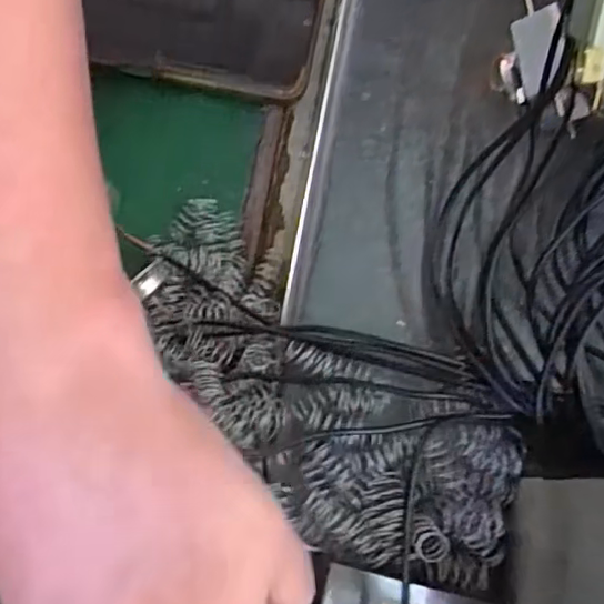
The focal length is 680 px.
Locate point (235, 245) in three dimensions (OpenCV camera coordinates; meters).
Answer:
(-0.030, -0.024, 0.298)

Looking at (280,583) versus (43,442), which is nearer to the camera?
(43,442)

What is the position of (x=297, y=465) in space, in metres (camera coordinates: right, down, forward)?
(-0.002, 0.060, 0.249)

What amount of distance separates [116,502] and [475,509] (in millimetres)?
145

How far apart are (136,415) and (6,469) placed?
0.034m

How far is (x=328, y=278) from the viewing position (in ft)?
0.919

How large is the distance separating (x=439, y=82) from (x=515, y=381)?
0.135 metres

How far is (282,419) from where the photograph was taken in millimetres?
255

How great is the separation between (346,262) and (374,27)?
0.353 ft

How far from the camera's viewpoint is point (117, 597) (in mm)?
162

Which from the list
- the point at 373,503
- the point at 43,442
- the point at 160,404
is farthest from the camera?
the point at 373,503

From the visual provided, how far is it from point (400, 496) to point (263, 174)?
0.157 m

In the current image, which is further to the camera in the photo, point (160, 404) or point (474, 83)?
point (474, 83)

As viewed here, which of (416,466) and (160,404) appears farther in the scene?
(416,466)

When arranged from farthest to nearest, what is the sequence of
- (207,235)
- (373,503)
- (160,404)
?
1. (207,235)
2. (373,503)
3. (160,404)

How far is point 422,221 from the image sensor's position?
0.292 meters

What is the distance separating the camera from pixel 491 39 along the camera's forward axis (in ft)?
1.036

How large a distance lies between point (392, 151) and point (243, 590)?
188mm

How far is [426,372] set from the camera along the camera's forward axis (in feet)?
0.870

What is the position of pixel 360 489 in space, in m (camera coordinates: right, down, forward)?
(0.020, 0.068, 0.250)

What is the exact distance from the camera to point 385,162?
0.964ft

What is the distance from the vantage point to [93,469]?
0.522 ft

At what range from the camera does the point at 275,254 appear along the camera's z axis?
0.304 m
